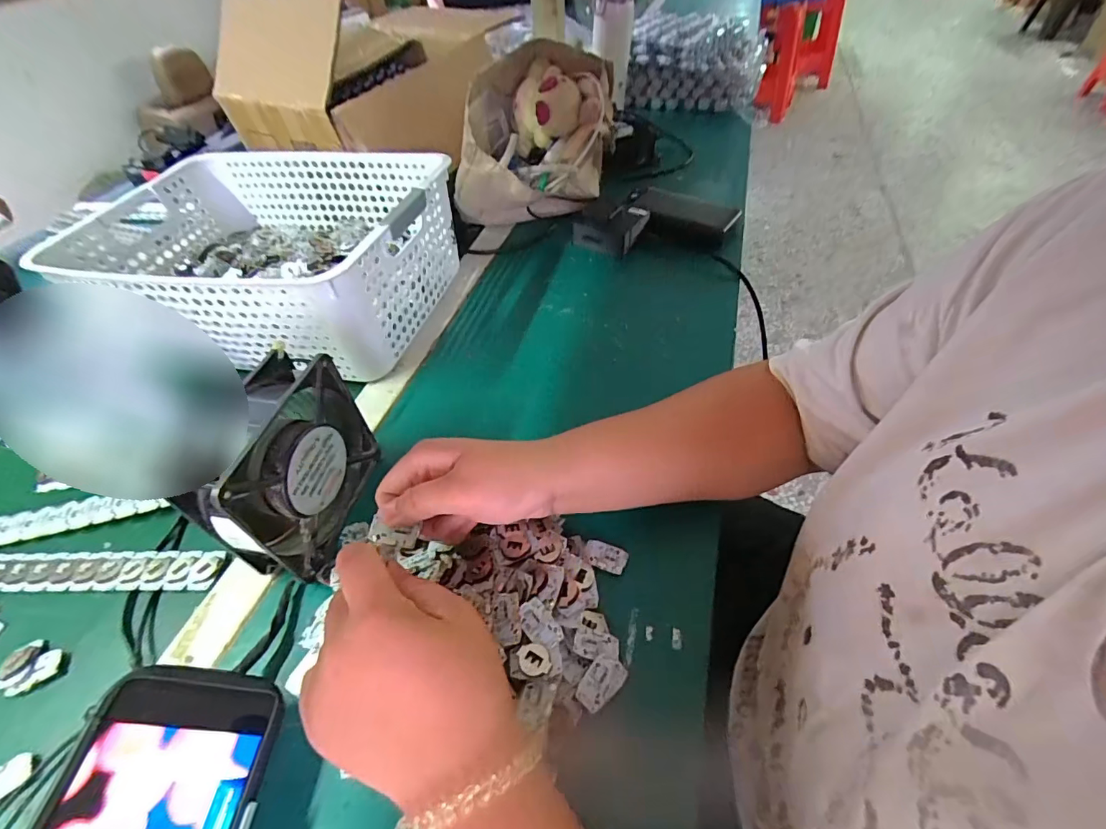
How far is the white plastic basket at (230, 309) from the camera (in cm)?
53.0
